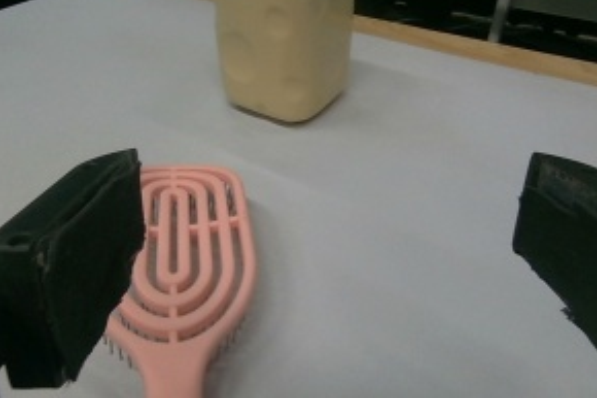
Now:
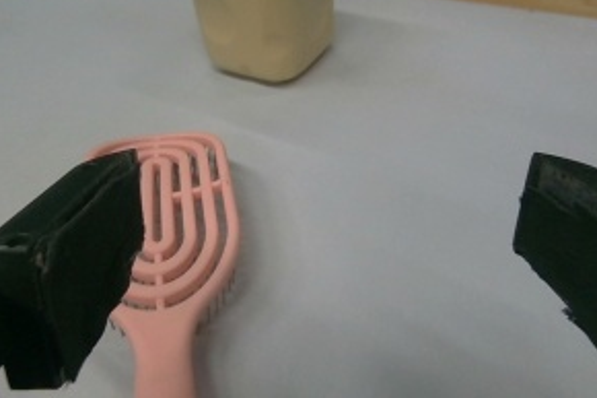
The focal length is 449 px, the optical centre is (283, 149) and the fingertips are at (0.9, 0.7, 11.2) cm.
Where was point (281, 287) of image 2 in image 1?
[290, 328]
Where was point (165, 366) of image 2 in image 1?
out of view
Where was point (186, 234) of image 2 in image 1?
[202, 267]
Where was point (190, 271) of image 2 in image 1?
[204, 306]
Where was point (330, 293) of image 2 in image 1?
[339, 337]
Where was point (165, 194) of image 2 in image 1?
[182, 226]
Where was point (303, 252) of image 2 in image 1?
[314, 294]
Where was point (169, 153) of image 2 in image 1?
[187, 185]
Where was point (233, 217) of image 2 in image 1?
[250, 255]
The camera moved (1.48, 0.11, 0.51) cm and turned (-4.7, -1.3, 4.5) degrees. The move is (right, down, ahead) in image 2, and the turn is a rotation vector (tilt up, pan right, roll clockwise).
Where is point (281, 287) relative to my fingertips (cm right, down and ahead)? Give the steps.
Match in image 1: (290, 328)
Lens distortion: small
With the camera's turn undone = (290, 328) rotated by (4.7, 1.3, -4.5) degrees = (312, 285)
Disparity in x = 312 - 281 = 31 px
Pixels from centre = 312 - 283 = 29 px
Depth = (focal length * move right - pixels from centre * move ahead) / disparity = (449 * 1.48 - 29 * 0.51) / 31 = (664.52 - 14.79) / 31 = 649.73 / 31 = 21.0 cm
Right of the camera = (x - centre x) * depth / focal length = (281 - 283) * 21.0 / 449 = -0.1 cm
Down from the camera = (y - centre y) * depth / focal length = (287 - 149) * 21.0 / 449 = 6.5 cm
Offset = (right, down, depth) - fingertips = (-0.1, 6.5, 21.0) - (0.9, 0.7, 11.2) = (-1.0, 5.8, 9.8) cm
If I closed now, would that point be between the fingertips? no
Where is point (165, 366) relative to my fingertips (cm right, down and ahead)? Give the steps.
Match in image 1: out of view, so can't triangulate
Depth by eye ≈ 15.9 cm
Right of the camera = (x - centre x) * depth / focal length = (165 - 283) * 15.9 / 449 = -4.2 cm
Down from the camera = (y - centre y) * depth / focal length = (366 - 149) * 15.9 / 449 = 7.7 cm
Offset = (right, down, depth) - fingertips = (-4.2, 7.7, 15.9) - (0.9, 0.7, 11.2) = (-5.1, 7.0, 4.7) cm
If I closed now, would that point be between the fingertips? no
